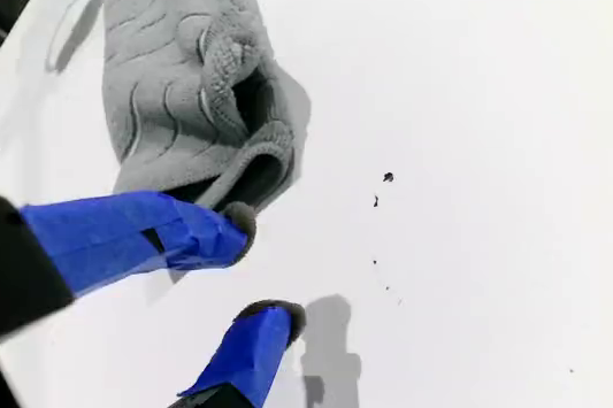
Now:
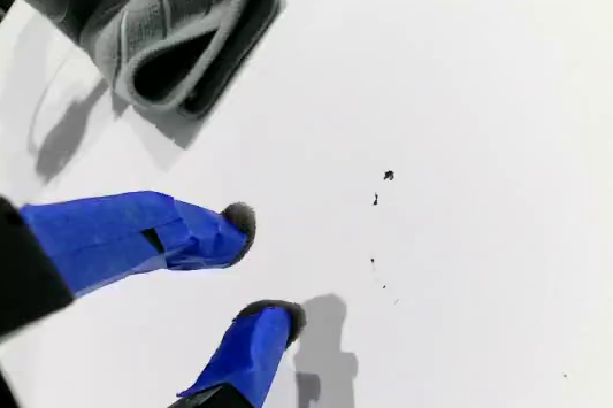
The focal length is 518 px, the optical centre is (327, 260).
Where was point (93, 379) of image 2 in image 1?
[100, 388]
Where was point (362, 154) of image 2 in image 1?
[363, 156]
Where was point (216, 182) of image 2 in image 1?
hidden
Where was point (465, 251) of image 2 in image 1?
[467, 248]
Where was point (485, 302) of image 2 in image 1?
[489, 299]
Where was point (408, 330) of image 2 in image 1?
[413, 329]
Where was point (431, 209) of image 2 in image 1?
[433, 208]
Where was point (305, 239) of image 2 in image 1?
[308, 242]
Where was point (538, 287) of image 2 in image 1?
[542, 282]
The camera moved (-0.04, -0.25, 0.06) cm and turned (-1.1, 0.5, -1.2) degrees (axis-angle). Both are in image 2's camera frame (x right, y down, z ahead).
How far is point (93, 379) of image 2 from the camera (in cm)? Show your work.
Same point in image 1: (100, 388)
Lens distortion: small
Without the rotation = (100, 388) rotated by (1.1, -0.5, 1.2) degrees = (93, 373)
Shift in y = 373 - 379 = -6 px, too small to triangulate
Estimated depth ≈ 23.0 cm
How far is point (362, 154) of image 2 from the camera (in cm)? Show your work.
Same point in image 1: (363, 156)
Lens distortion: small
Without the rotation = (363, 156) rotated by (1.1, -0.5, 1.2) degrees = (361, 146)
Shift in y = 146 - 154 = -8 px, too small to triangulate
Estimated depth ≈ 17.7 cm
